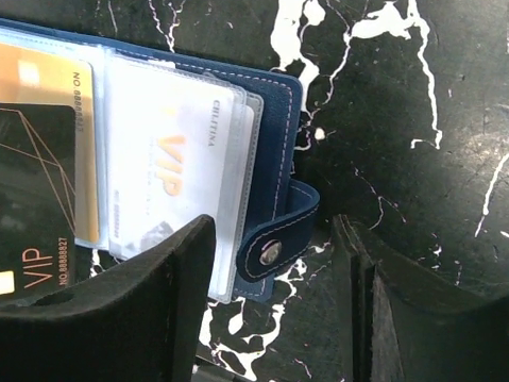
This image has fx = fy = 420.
Prompt: Scanning the gripper left-to-right across the camera view, does it line up with the dark credit card at (14, 149) after or before crossing where it is now?
(A) before
(B) after
Response: (A)

Prompt: In top-left-origin pixel coordinates, is the y of the pocketed gold card at (12, 75) minus the y of the dark credit card at (14, 149) positive or negative?
(A) negative
(B) positive
Response: (A)

